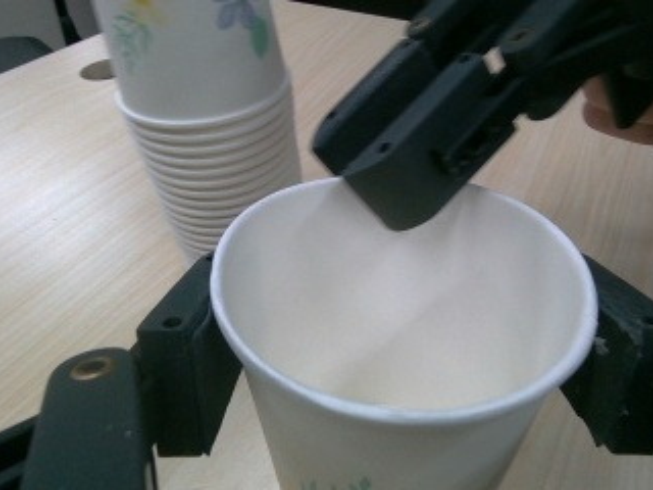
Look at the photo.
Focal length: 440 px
How far away does the point at (201, 178) sit from the point where this was shot?
around 186 millimetres
Work out how much farther the point at (527, 172) lies from the camera than the point at (519, 101) does.
around 205 millimetres
At what distance from the camera does the point at (223, 364) appear?
around 80 millimetres
Of the two, the point at (580, 176) and the point at (288, 37), which is closest to the camera?
the point at (580, 176)
How far back from the lens is the point at (378, 180)?
around 99 millimetres
Measure the point at (288, 37) to the point at (580, 176), straight line.
around 336 millimetres
